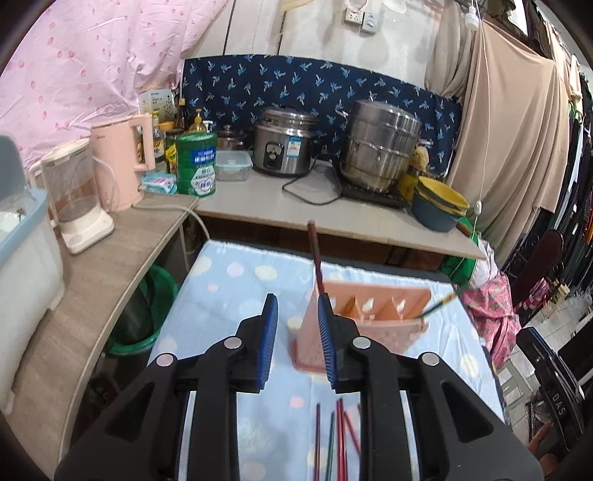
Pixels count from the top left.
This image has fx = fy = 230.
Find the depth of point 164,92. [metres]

About 0.766 metres.

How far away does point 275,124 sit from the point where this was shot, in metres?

About 0.750 metres.

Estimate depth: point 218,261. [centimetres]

About 46.0 centimetres.

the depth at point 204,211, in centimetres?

About 59.0 centimetres.

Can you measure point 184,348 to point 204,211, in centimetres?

About 39.8 centimetres.

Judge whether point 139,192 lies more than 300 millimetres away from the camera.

Yes.

